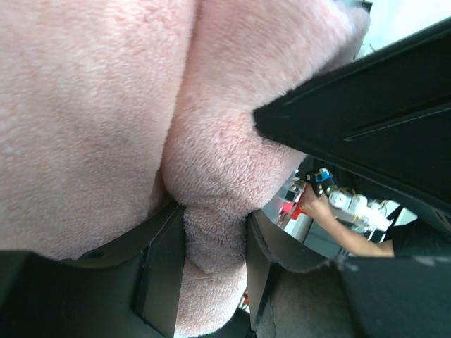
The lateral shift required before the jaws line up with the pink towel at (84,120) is 0.04 m left.
